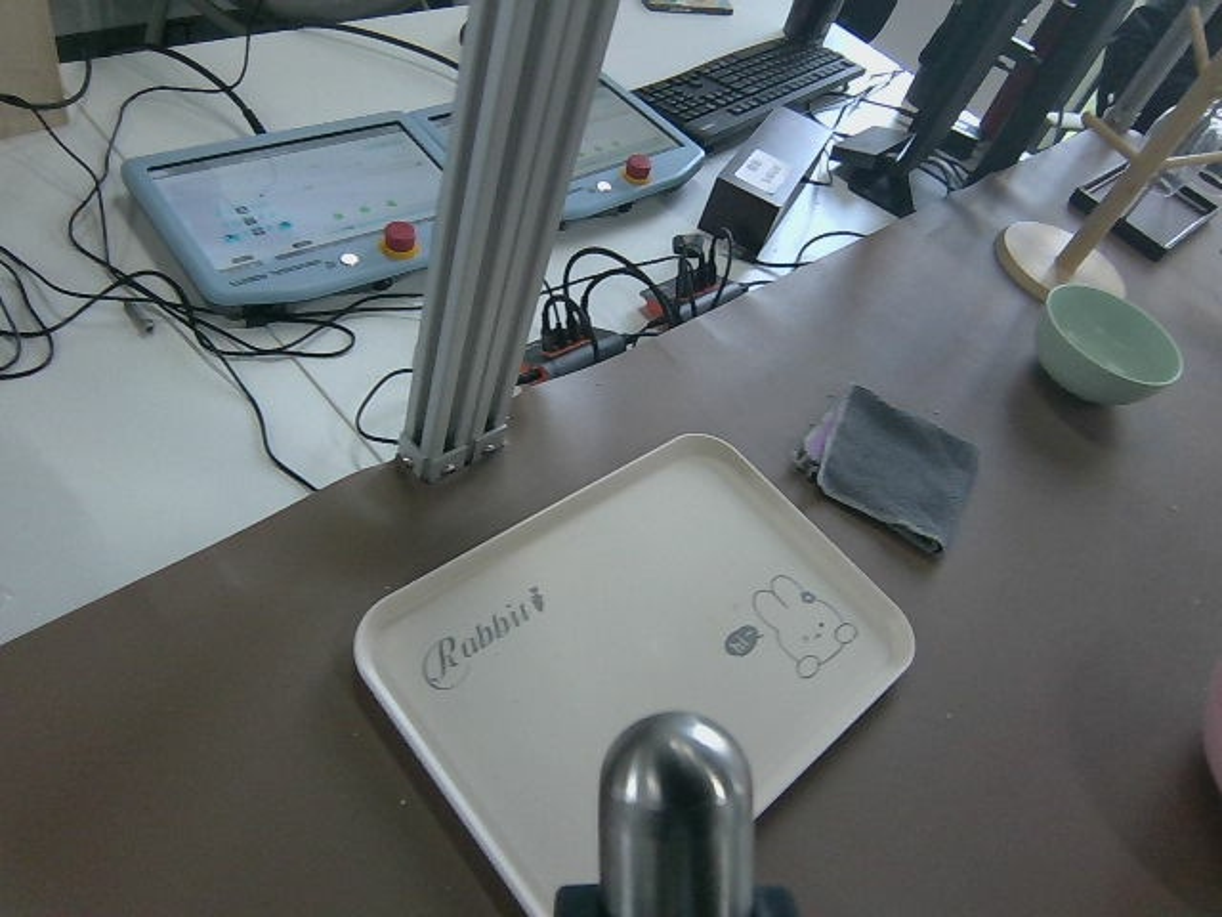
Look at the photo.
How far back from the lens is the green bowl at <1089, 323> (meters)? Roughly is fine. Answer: ~0.85 m
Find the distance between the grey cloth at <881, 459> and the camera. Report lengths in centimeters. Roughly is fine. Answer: ~69 cm
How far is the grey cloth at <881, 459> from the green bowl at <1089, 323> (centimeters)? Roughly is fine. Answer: ~33 cm
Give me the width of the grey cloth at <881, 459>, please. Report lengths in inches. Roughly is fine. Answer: ~5 in
